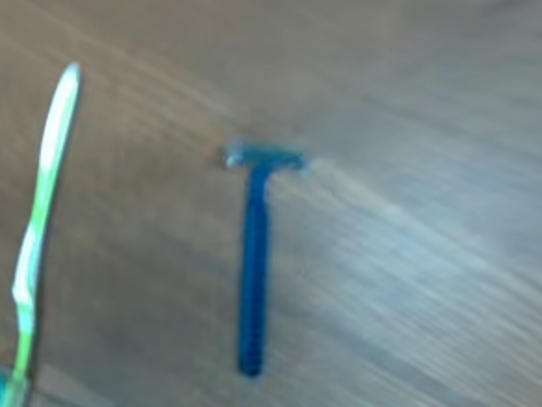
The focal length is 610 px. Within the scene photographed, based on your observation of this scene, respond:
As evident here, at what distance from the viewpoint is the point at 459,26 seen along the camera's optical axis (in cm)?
31.4

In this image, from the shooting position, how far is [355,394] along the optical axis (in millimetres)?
300

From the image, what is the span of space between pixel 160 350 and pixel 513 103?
0.22m

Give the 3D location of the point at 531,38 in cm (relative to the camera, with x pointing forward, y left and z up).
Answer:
(31.4, -13.0, 8.2)

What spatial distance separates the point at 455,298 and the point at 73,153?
206 millimetres

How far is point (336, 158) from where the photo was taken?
12.10 inches

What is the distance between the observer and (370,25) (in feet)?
1.02

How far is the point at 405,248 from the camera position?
305mm

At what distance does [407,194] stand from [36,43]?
0.663 feet

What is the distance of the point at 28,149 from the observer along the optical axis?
303 millimetres

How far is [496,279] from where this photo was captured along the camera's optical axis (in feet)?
1.00

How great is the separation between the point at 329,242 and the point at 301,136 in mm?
55

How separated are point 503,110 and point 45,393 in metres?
0.27

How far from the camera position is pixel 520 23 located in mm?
315

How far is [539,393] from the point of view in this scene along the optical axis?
11.90 inches

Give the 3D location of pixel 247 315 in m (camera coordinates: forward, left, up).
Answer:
(0.298, 0.012, -0.056)

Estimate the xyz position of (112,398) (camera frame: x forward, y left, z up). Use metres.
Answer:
(0.296, 0.081, -0.099)

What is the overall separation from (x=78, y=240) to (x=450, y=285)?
18.9 cm
